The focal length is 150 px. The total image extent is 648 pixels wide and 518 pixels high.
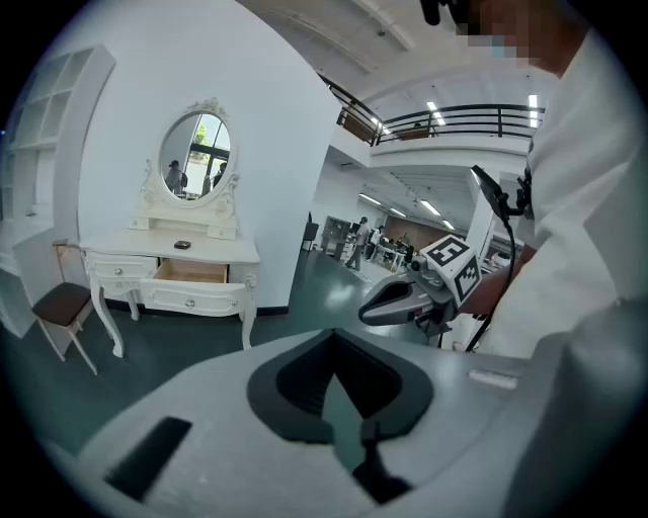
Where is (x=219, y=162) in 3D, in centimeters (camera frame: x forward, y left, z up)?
(79.0, 72.4, 63.8)

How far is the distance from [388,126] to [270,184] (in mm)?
3449

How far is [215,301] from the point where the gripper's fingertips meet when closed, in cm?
57.4

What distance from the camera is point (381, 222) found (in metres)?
5.301

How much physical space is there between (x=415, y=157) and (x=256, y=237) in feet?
8.899

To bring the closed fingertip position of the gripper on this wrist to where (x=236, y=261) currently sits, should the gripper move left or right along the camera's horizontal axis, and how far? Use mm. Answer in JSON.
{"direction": "left", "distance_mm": 465}

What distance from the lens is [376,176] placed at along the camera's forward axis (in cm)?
357.5

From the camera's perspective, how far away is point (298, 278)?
2.411 metres

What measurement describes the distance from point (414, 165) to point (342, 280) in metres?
2.458

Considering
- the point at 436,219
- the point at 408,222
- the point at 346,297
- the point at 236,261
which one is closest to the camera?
the point at 236,261

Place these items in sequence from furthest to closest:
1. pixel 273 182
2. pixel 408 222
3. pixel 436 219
pixel 408 222 → pixel 436 219 → pixel 273 182

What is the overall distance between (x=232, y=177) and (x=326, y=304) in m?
1.747

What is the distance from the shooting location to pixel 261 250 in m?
1.171

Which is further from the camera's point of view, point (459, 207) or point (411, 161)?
point (459, 207)

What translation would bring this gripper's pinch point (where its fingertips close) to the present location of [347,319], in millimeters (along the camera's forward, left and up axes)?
(1715, -239, -716)

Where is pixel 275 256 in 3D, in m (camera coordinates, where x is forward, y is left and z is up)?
(1.268, 0.447, 0.013)

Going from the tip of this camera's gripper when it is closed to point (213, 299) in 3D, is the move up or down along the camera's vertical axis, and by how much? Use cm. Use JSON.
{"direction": "down", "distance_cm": 10.1}

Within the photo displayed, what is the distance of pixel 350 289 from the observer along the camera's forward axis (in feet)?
8.634

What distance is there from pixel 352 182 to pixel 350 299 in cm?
324.0

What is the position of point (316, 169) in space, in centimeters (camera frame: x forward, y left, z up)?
(118.1, 9.9, 75.0)

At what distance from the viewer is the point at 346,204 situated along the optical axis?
4.120m

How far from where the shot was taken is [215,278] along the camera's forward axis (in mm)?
677

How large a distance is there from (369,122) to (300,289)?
3.896 meters

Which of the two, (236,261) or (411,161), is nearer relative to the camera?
(236,261)

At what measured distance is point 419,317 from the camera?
20.6 cm

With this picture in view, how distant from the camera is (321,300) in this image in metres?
2.034
